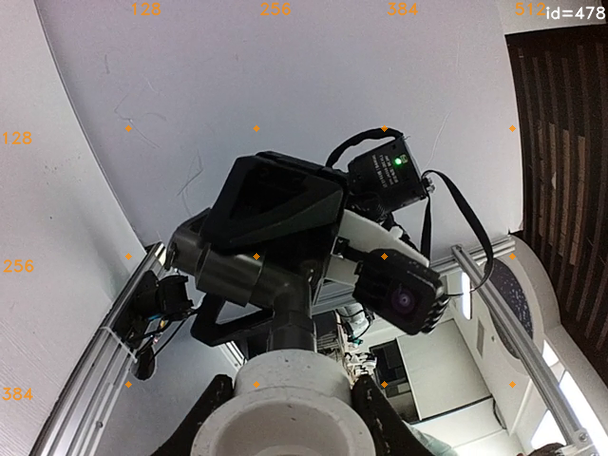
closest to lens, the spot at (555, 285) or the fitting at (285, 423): the fitting at (285, 423)
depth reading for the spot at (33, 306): 1.2 ft
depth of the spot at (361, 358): 9.4 ft
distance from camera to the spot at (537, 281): 7.0 ft
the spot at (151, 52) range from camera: 1.9 ft
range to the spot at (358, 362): 9.2 ft
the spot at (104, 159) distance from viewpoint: 2.2 ft
